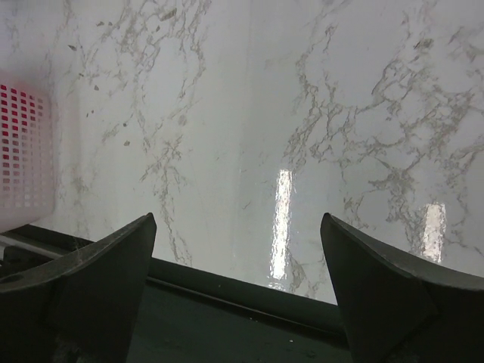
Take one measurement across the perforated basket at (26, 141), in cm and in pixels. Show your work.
Actual size ≈ 20.1 cm
Edges: (26, 84), (26, 223)
Apparent size = 223 − 84 = 139 px
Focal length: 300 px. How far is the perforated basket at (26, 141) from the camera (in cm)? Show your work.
Distance from the camera = focal length × actual size / apparent size = 300 × 20.1 / 139 = 43.4 cm
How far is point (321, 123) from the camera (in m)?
0.273
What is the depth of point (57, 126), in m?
0.455
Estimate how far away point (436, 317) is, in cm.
6.2
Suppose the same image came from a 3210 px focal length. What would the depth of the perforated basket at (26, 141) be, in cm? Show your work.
Distance from the camera = focal length × actual size / apparent size = 3210 × 20.1 / 139 = 464.2 cm
